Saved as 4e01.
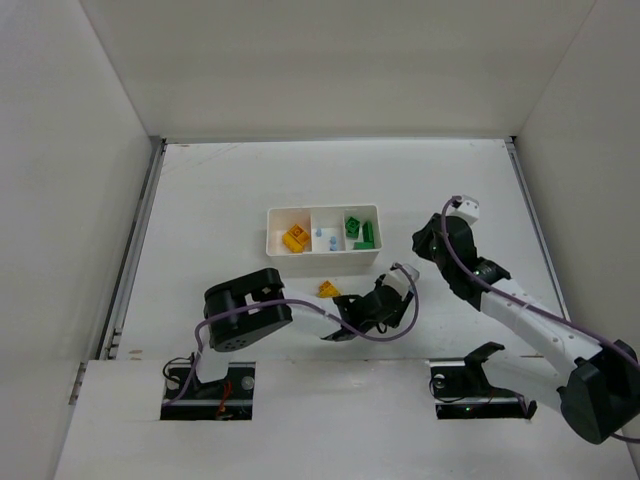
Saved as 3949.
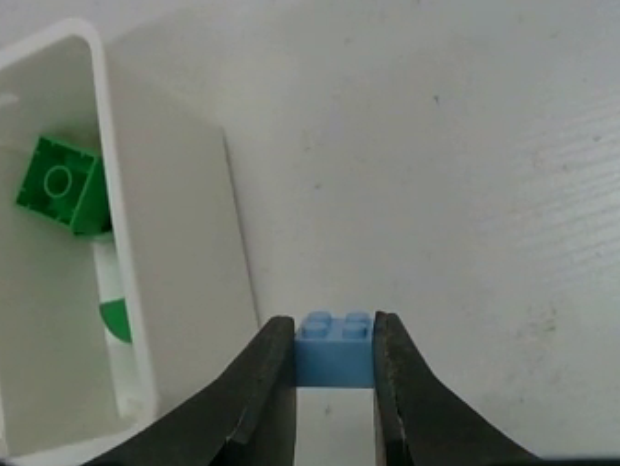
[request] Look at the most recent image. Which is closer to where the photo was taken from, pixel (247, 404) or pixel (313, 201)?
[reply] Pixel (247, 404)
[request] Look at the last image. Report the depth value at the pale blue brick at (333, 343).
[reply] Roughly 14.1 centimeters
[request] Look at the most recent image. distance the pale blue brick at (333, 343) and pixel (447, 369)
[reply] Roughly 13.9 centimeters
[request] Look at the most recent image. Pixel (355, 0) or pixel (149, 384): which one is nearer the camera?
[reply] Pixel (149, 384)
